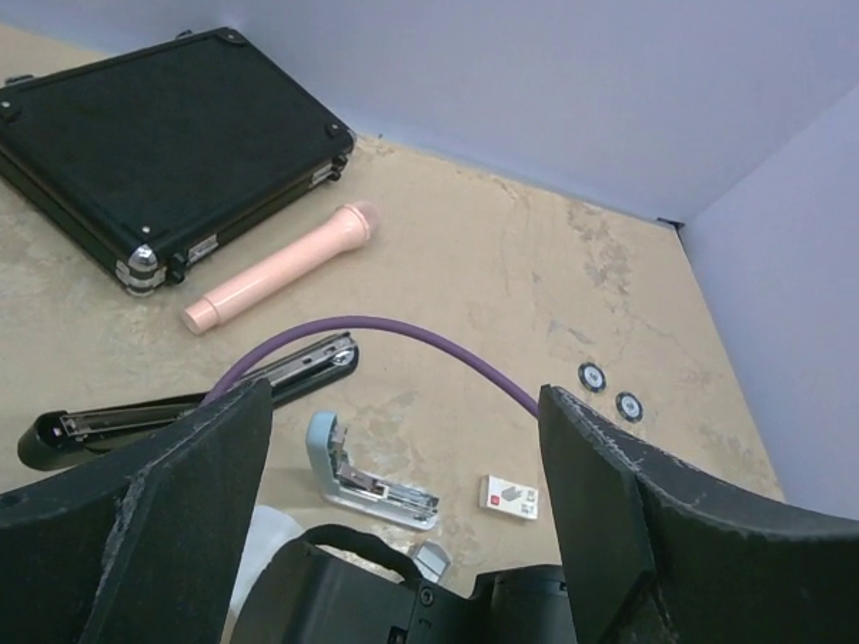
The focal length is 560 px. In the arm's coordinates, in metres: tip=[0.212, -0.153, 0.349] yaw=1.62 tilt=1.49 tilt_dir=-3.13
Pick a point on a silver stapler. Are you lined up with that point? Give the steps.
Silver stapler: pixel (356, 476)
Going straight down, the gripper lands at: (225, 595)
Error right in the image ≈ 0.077 m
Error up in the image ≈ 0.086 m
Image right, in the arm's axes = (cos(yaw), sin(yaw)) = (cos(1.62), sin(1.62)) = (-0.049, 0.999)
Image up, in the arm's axes = (-sin(yaw), cos(yaw)) = (-0.999, -0.049)
Move = error right × image right + error up × image up = 0.077 × (-0.049, 0.999) + 0.086 × (-0.999, -0.049) = (-0.090, 0.073) m
Goal = tip + move = (0.212, -0.153) + (-0.090, 0.073) = (0.122, -0.080) m
Distance to move = √((-0.090)² + 0.073²) = 0.116 m
Lined up (within 0.02 m)? 0.116 ≥ 0.02, so no
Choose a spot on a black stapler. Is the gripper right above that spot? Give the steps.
Black stapler: pixel (107, 424)
Going straight down, the gripper lands at: (225, 595)
Error right in the image ≈ -0.099 m
Error up in the image ≈ 0.075 m
Image right, in the arm's axes = (cos(yaw), sin(yaw)) = (cos(1.62), sin(1.62)) = (-0.049, 0.999)
Image up, in the arm's axes = (-sin(yaw), cos(yaw)) = (-0.999, -0.049)
Move = error right × image right + error up × image up = -0.099 × (-0.049, 0.999) + 0.075 × (-0.999, -0.049) = (-0.070, -0.103) m
Goal = tip + move = (0.212, -0.153) + (-0.070, -0.103) = (0.142, -0.256) m
Distance to move = √((-0.070)² + (-0.103)²) = 0.125 m
Lined up (within 0.02 m)? 0.125 ≥ 0.02, so no
